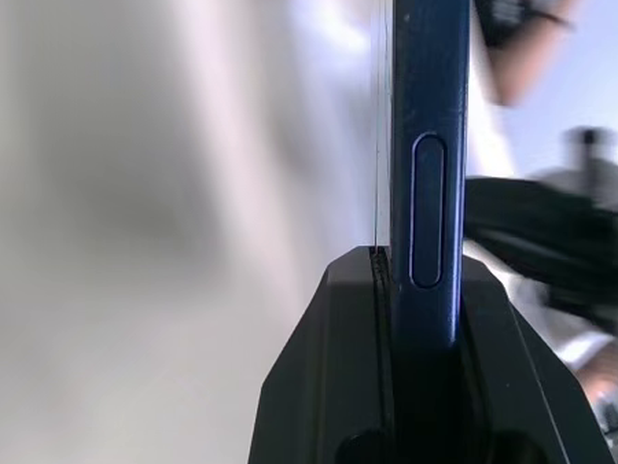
**Question:** Estimate the camera's range to the phone at (433, 63).
**Answer:** Approximately 0.061 meters

**Question:** How much distance separates the camera from the surface at (447, 353)?
**Answer:** Approximately 0.065 meters

**Question:** checking depth order, the surface at (409, 334) or the surface at (577, 269) nearer the camera?
**Answer:** The surface at (409, 334)

